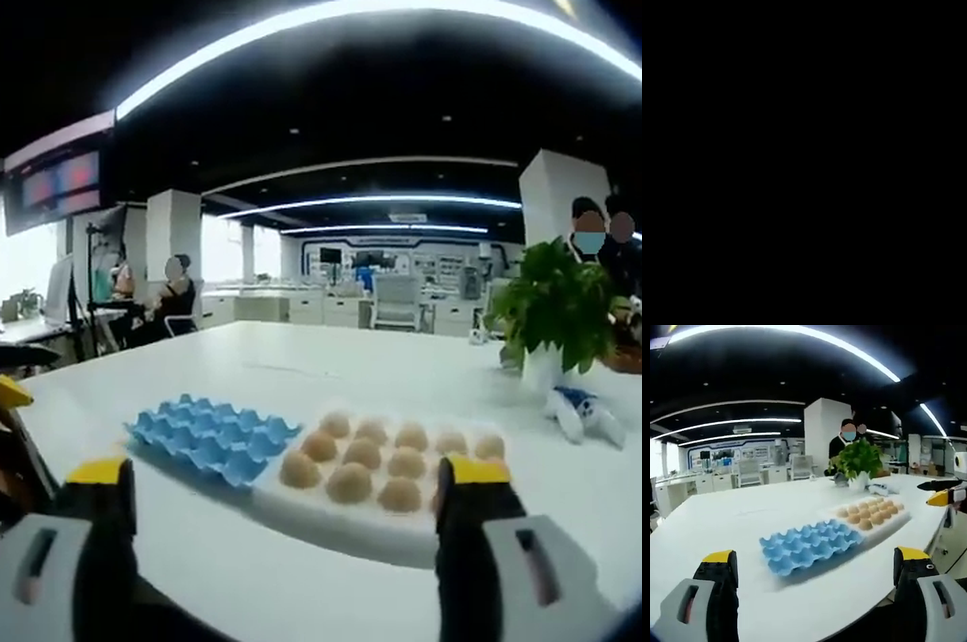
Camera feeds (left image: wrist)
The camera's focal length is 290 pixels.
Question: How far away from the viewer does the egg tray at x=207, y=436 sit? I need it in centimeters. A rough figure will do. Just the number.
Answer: 31

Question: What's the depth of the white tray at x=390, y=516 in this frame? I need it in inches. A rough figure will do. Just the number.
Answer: 8

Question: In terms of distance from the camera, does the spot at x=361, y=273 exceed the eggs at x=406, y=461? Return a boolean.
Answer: true

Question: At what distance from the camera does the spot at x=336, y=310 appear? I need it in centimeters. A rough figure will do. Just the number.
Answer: 293

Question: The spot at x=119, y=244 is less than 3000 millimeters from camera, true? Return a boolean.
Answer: true

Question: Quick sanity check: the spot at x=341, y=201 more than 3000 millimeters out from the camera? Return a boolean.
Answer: true

